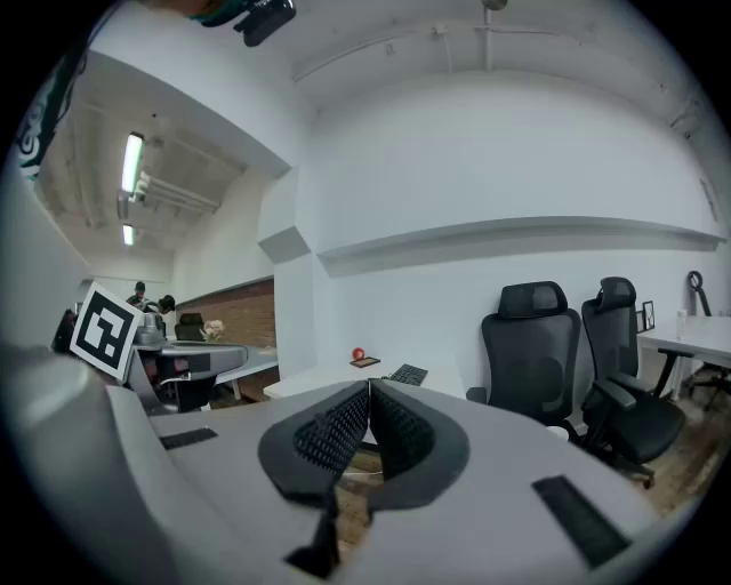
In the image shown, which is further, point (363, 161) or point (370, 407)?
point (363, 161)

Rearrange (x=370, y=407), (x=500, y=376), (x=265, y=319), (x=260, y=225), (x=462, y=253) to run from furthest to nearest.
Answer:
(x=265, y=319) > (x=260, y=225) > (x=462, y=253) > (x=500, y=376) > (x=370, y=407)

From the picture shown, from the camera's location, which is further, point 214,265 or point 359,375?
point 214,265

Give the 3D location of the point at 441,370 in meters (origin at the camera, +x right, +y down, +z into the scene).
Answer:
(0.381, 0.405, 0.808)

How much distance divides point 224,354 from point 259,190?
2204 mm

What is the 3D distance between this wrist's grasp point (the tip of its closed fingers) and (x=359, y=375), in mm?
838

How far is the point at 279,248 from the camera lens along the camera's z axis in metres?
1.170

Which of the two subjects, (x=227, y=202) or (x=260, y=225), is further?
(x=227, y=202)

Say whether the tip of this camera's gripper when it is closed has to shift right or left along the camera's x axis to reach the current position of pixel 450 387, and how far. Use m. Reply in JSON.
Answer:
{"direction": "right", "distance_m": 0.340}

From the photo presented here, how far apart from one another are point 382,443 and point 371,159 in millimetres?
1379

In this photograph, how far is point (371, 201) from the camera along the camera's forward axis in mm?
1006

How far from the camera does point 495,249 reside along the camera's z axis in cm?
87.2

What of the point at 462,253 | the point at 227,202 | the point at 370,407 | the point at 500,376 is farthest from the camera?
the point at 227,202

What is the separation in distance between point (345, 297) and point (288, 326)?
47.2cm

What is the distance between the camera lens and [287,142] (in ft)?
3.443

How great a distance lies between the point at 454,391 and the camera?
57.4 centimetres

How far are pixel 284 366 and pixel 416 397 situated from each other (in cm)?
137.9

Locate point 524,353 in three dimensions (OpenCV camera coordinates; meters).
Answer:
(0.799, 0.312, 0.671)

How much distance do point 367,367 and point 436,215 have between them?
94.2 cm

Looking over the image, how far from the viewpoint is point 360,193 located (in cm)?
104.0

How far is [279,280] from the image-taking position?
1.259 meters

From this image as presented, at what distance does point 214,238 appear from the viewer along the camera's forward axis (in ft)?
6.797

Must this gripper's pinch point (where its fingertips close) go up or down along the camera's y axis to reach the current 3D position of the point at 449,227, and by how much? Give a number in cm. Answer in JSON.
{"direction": "up", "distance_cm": 40.6}

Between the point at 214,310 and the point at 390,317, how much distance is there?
269.4 centimetres

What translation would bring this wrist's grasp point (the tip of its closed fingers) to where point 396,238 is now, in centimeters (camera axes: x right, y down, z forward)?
(18.0, -37.2, 87.9)

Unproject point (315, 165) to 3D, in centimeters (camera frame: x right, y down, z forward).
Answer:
(-43.1, -105.9, 121.8)

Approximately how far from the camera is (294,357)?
115.3cm
